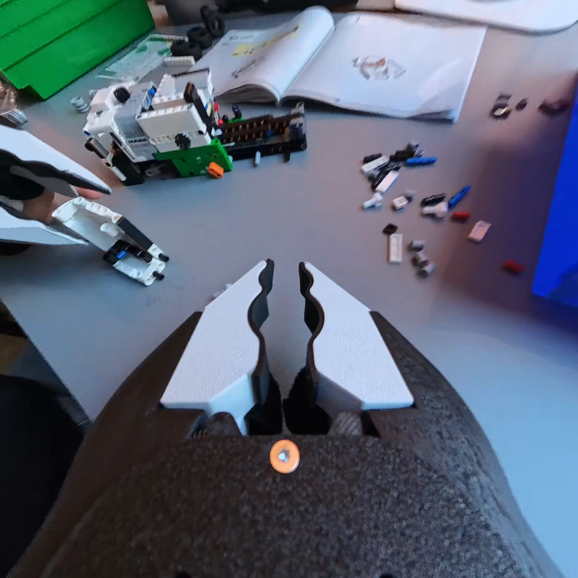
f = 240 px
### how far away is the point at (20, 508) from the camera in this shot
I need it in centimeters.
23 cm

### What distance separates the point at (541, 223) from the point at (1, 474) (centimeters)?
51 cm

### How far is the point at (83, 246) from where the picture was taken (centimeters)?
25 cm

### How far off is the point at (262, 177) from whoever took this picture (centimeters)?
25 cm

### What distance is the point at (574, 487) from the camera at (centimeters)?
11 cm

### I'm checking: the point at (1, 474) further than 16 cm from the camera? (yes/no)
yes

